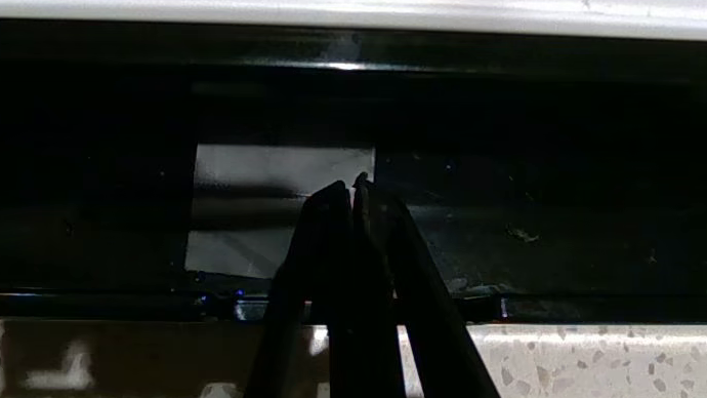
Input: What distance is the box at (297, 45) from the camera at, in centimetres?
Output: 9.6 cm
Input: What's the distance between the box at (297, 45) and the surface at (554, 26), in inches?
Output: 1.5 in
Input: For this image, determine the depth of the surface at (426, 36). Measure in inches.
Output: 3.9 in
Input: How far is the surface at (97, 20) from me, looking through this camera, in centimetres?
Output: 9.3 cm
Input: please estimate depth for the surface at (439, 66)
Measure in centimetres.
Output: 9.7 cm
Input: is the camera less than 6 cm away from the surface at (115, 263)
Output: nope
